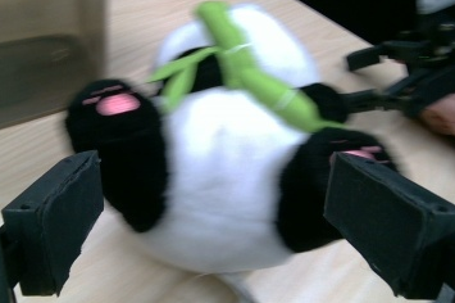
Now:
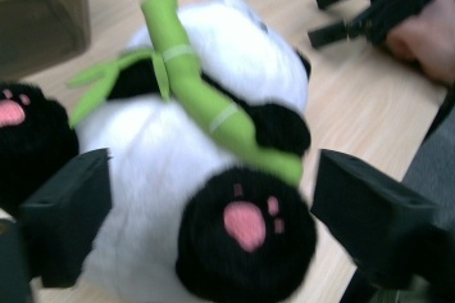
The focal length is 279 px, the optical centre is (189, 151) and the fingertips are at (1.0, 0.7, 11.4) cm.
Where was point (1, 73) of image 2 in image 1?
[10, 114]
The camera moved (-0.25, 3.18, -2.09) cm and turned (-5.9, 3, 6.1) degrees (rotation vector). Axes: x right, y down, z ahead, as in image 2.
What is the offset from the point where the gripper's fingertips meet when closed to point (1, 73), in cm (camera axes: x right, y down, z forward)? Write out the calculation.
Same point in image 1: (10, 114)
Lens distortion: small
With the camera's turn undone = (10, 114) rotated by (5.9, -3, -6.1) degrees = (-19, 104)
Parallax in y = 104 - 73 = 31 px
Pixels from centre = 104 - 151 = -47 px
Depth = (focal length * move down - pixels from centre * move ahead) / parallax = (279 * 3.18 - (-47) * (-2.09)) / 31 = (887.22 - 98.23) / 31 = 788.99 / 31 = 25.5 cm
Right of the camera = (x - centre x) * depth / focal length = (1 - 189) * 25.5 / 279 = -17.2 cm
Down from the camera = (y - centre y) * depth / focal length = (73 - 151) * 25.5 / 279 = -7.1 cm
Offset = (right, down, depth) - fingertips = (-17.2, -7.1, 25.5) - (1.0, 0.7, 11.4) = (-18.2, -7.8, 14.1) cm
Between the fingers? no
